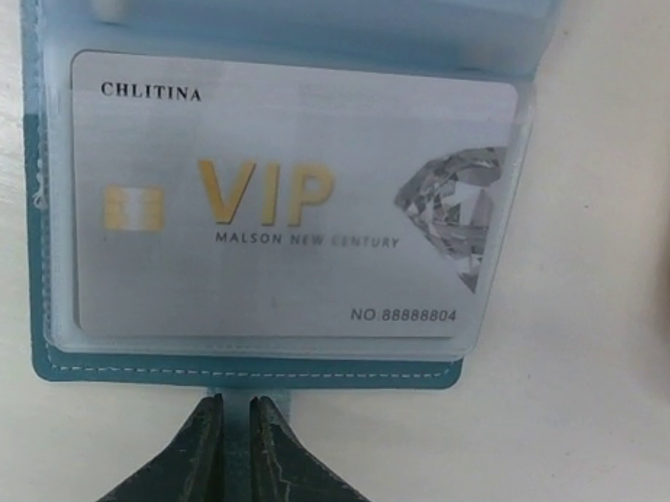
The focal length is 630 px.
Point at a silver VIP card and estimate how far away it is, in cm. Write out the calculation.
Position in the image: (289, 186)
Edge pixels: (75, 192), (494, 224)
Apparent span = √((494 − 75)² + (224 − 192)²) = 420 px
Actual span ≈ 8.6 cm
Distance from the camera = focal length × actual span / apparent span = 630 × 8.6 / 420 = 12.9 cm
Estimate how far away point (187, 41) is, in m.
0.110
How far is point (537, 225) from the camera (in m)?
0.149
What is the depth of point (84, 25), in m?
0.108
